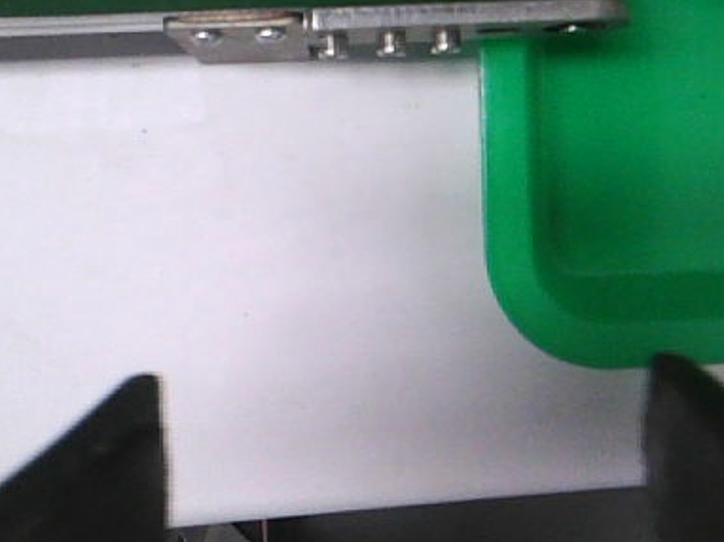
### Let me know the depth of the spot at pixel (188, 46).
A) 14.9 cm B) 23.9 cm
B

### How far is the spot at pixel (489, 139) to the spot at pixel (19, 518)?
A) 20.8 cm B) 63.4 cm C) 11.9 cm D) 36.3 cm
A

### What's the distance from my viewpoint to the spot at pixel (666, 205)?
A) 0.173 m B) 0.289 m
B

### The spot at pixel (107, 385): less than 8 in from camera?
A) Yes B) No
B

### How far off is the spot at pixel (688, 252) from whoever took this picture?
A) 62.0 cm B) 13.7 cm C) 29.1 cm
C

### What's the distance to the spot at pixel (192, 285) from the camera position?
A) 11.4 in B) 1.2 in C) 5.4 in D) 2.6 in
A

